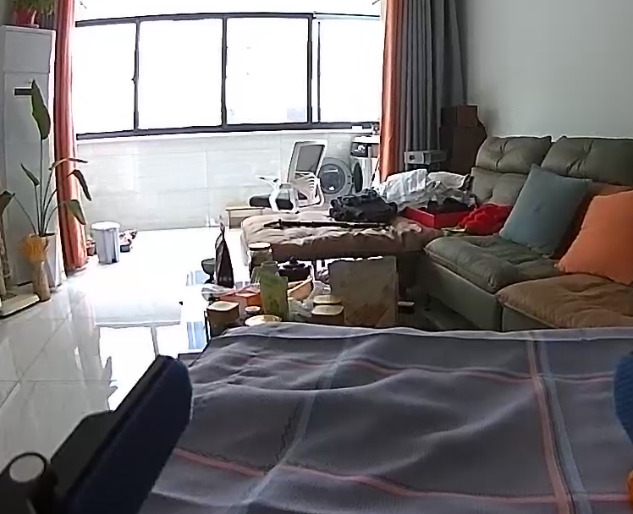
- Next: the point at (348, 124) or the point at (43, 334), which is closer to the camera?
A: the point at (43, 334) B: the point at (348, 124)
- A
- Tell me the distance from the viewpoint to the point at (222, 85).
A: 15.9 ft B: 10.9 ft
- A
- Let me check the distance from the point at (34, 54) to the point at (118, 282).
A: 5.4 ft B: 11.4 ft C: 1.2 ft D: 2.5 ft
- A
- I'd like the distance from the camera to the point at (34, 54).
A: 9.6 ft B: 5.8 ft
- A
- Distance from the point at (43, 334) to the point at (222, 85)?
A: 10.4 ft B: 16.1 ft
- A
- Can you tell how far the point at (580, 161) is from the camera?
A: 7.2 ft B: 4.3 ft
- A
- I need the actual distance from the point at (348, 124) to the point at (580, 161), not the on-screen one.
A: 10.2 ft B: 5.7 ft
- A
